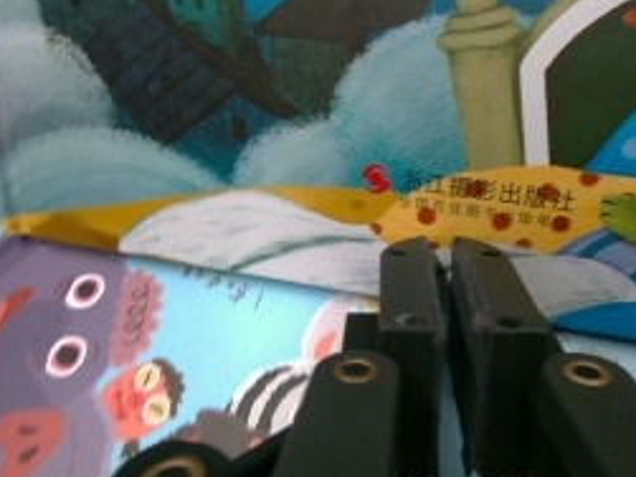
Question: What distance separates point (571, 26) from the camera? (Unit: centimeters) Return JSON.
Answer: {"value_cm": 9.4}

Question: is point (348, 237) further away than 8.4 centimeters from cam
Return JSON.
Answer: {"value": true}

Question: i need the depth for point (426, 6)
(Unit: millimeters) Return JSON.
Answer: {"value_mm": 108}

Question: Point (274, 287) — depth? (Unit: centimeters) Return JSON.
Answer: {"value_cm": 16.4}

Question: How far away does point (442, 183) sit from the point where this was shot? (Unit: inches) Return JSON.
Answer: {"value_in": 5.0}

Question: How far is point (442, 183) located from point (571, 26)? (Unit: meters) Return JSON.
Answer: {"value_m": 0.044}

